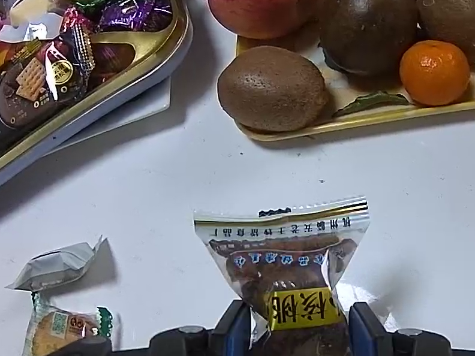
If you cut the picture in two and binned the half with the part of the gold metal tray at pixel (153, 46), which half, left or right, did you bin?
left
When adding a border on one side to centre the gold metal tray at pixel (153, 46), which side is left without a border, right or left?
right
